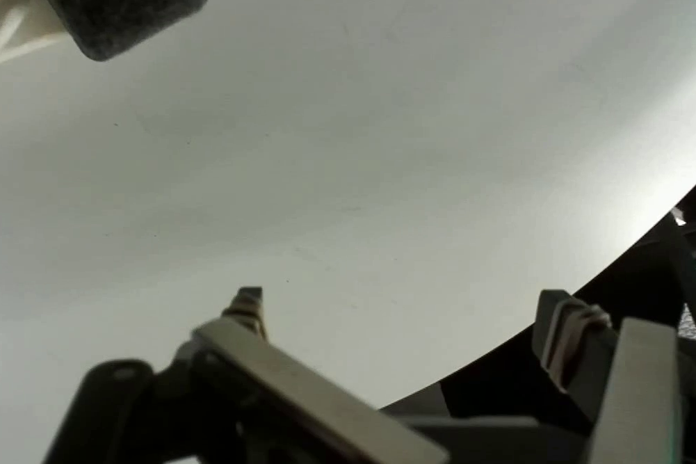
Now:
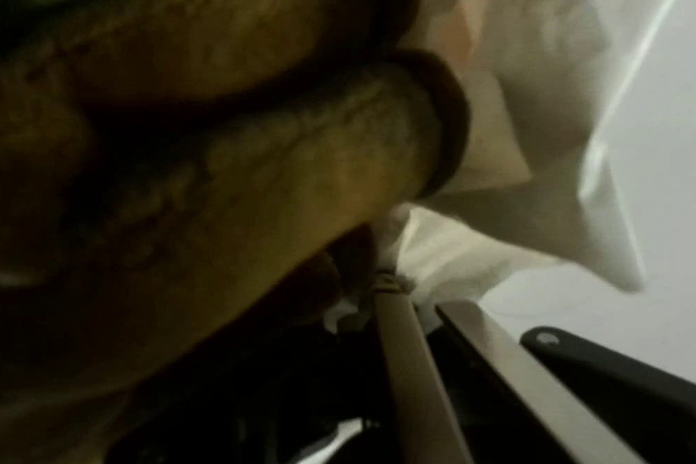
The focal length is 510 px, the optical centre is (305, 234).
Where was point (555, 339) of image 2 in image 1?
on the gripper
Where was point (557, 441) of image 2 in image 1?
on the gripper
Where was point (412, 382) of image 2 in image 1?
on the gripper
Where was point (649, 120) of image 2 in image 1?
out of view
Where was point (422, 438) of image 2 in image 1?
on the gripper
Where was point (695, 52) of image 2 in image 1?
out of view
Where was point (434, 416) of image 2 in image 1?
on the gripper
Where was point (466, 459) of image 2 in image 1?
on the gripper
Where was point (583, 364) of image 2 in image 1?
on the gripper
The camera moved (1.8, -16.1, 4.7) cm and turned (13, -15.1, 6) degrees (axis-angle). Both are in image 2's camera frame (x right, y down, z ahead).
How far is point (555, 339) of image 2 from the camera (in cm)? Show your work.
Match in image 1: it moves with the camera, so can't triangulate
Depth: about 12.1 cm
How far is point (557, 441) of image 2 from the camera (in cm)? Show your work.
Match in image 1: it moves with the camera, so can't triangulate
Depth: about 7.9 cm
